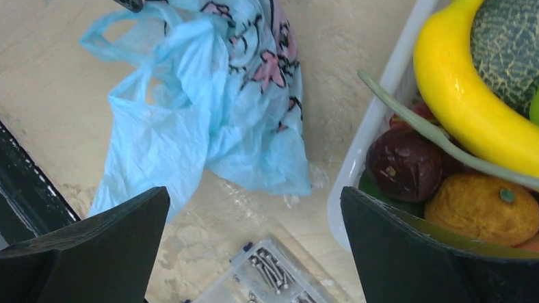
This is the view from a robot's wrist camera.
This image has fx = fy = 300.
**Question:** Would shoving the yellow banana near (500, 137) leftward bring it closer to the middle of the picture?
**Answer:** Yes

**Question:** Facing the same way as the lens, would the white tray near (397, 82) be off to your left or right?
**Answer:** Right

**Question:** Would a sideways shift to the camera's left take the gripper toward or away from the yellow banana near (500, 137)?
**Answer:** Away from

